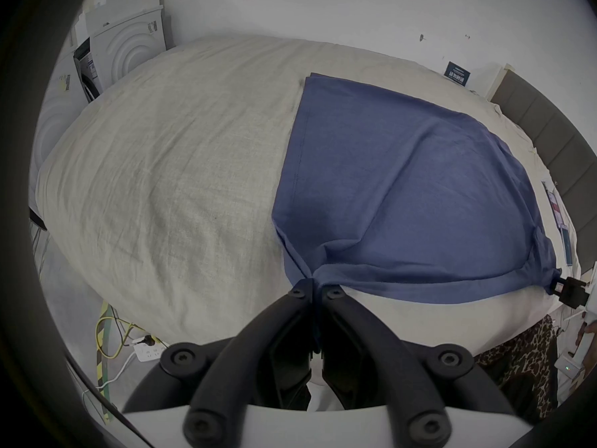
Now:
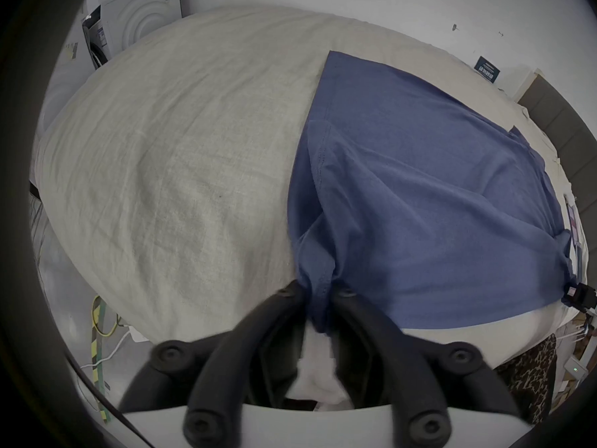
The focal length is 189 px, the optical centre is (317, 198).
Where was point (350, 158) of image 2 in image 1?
[308, 182]
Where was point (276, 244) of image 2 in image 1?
[255, 248]
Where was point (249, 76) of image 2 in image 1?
[230, 118]
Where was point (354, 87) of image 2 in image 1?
[315, 120]
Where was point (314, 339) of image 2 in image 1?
hidden
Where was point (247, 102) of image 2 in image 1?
[229, 143]
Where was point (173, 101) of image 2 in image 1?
[170, 143]
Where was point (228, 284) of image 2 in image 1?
[223, 278]
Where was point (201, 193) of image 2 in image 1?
[201, 216]
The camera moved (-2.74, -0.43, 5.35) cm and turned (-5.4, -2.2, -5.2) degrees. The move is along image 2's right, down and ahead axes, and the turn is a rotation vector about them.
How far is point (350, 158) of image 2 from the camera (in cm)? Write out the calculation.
Same point in image 1: (308, 182)
Lens distortion: small
With the camera's turn undone = (308, 182) rotated by (5.4, 2.2, 5.2) degrees = (318, 163)
Disparity in x = 318 − 350 = -32 px
Pixels from centre = 318 − 317 = 1 px
Depth = (focal length × move right − pixels from centre × move ahead) ÷ disparity = (189 × (-2.74) − 1 × 5.35) ÷ (-32) = (-517.86 − 5.35) ÷ (-32) = -523.21 ÷ (-32) = 16.4 cm
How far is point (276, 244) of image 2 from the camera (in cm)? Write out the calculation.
Same point in image 1: (255, 248)
Lens distortion: small
With the camera's turn undone = (255, 248) rotated by (5.4, 2.2, 5.2) degrees = (261, 224)
Disparity in y = 224 − 244 = -20 px
Pixels from centre = 224 − 198 = 26 px
Depth = (focal length × move down − pixels from centre × move ahead) ÷ disparity = (189 × (-0.43) − 26 × 5.35) ÷ (-20) = (-81.27 − 139.1) ÷ (-20) = -220.37 ÷ (-20) = 11.0 cm
